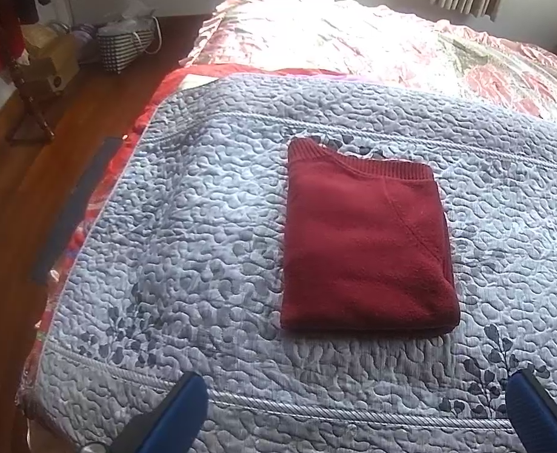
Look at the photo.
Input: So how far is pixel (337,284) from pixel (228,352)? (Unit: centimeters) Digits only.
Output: 12.3
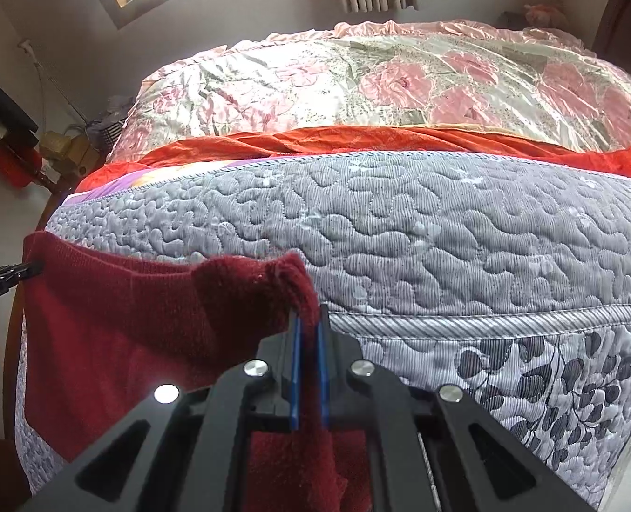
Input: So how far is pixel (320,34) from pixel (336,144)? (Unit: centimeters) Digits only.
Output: 57.3
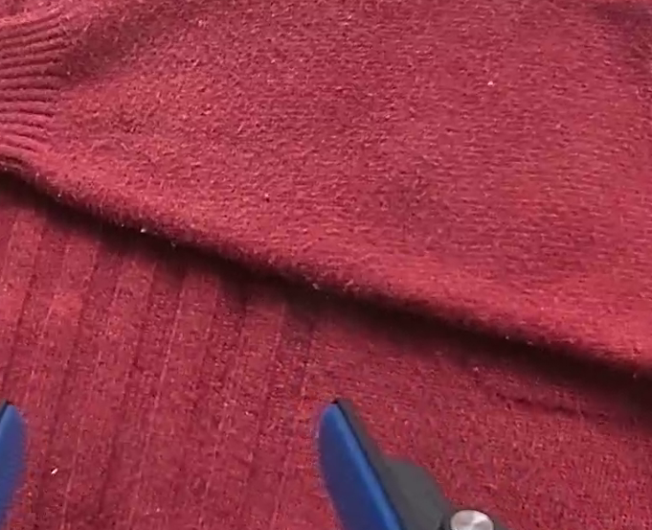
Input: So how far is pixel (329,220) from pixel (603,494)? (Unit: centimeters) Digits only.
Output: 13.4
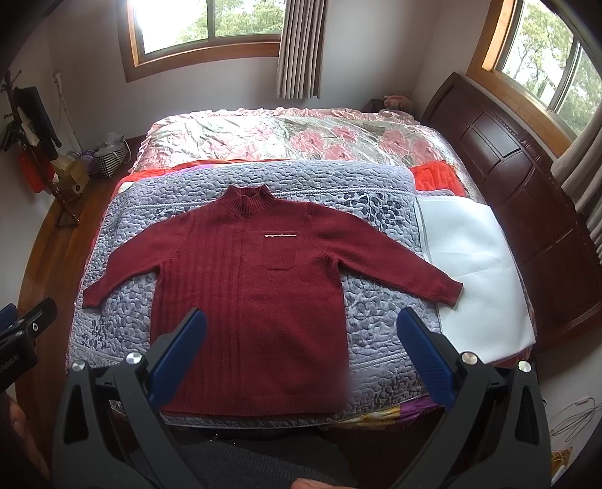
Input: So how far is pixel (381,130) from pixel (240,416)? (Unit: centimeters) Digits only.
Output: 149.0
